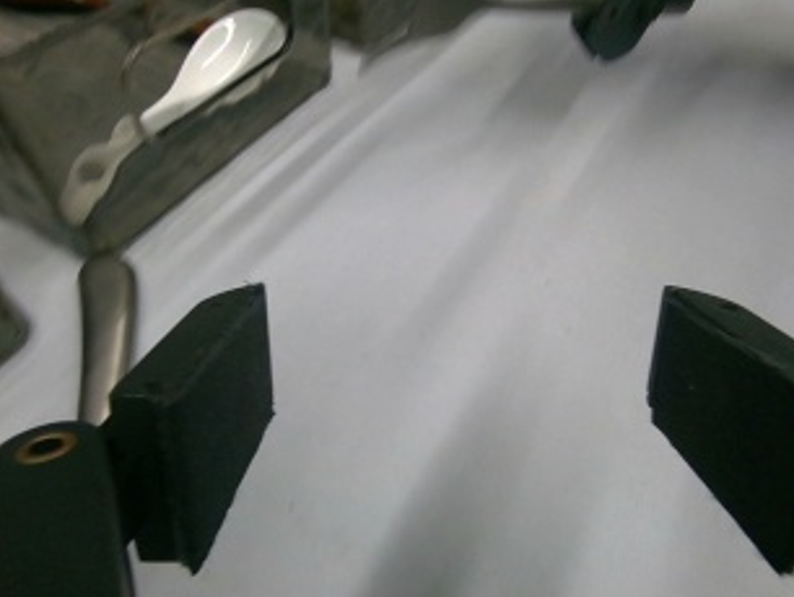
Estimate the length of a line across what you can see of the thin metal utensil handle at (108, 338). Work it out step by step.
Real span: about 1.4 cm
Endpoints: (84, 338), (131, 338)
Span in pixels = 131 - 84 = 47 px
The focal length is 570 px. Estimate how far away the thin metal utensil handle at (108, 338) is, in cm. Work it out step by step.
Distance = focal length * real span / span in pixels = 570 * 1.4 / 47 = 17.0 cm
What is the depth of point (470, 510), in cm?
15.3
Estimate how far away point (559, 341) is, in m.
0.190
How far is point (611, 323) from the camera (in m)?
0.197
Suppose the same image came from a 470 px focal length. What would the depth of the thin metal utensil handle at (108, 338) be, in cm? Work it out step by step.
Distance = focal length * real span / span in pixels = 470 * 1.4 / 47 = 14.0 cm
